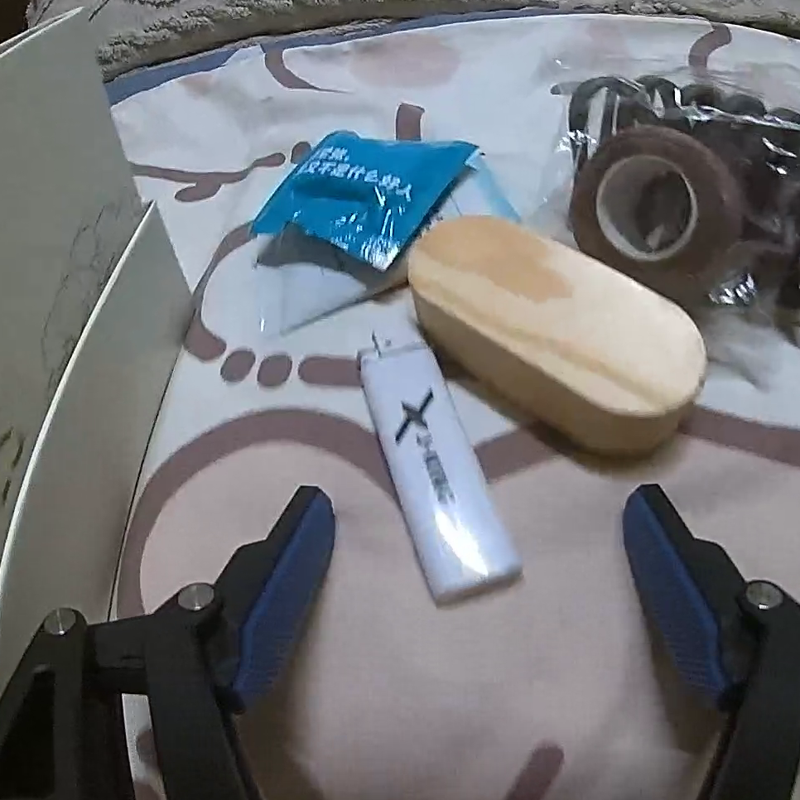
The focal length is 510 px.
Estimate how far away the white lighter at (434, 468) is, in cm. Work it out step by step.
Actual size ≈ 2.1 cm
Opposite edges: (392, 484), (475, 453)
Size in the image = sqrt((475 - 392)^2 + (484 - 453)^2) = 89 px
Depth = focal length * actual size / size in the image = 510 * 2.1 / 89 = 12.0 cm
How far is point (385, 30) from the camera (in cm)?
28.0
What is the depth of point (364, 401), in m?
0.137
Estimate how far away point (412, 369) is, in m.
0.133
